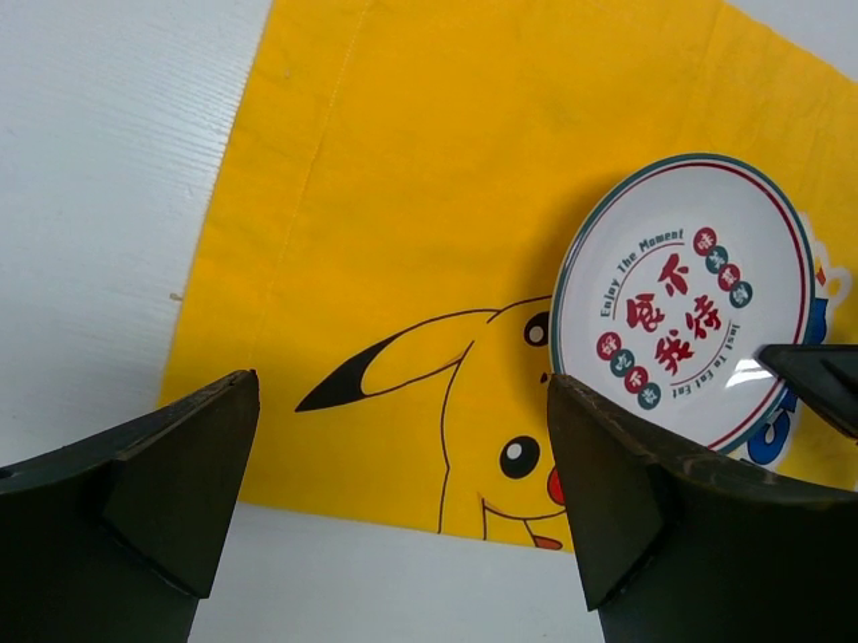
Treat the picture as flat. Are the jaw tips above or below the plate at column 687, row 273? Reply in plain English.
In the picture, the jaw tips are below the plate at column 687, row 273.
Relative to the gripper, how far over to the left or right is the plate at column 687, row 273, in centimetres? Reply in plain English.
The off-center distance of the plate from the gripper centerline is 18.0 centimetres right.
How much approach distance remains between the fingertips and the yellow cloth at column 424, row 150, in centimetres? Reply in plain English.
The remaining forward travel before the fingers are even with the yellow cloth is 18.7 centimetres.
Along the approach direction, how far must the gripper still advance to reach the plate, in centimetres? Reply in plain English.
The fingertips would draw level with the plate after a forward move of 16.3 centimetres.
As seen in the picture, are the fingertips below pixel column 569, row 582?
No.
